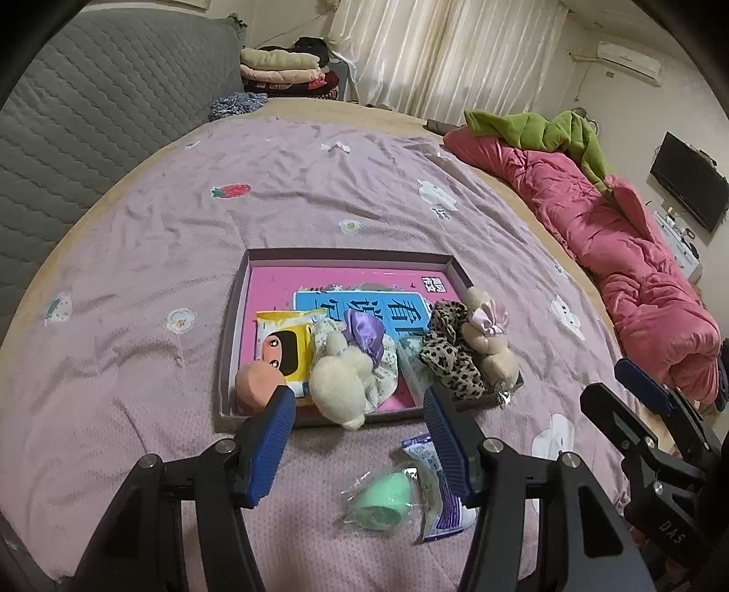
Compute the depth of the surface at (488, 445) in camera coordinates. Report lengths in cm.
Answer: Roughly 7.3 cm from the viewpoint.
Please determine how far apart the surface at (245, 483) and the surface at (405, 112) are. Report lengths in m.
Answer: My estimate is 2.911 m.
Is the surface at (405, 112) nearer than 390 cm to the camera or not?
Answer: yes
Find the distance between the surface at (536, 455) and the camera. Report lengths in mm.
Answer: I'd estimate 246 mm.
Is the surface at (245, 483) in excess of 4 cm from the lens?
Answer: yes
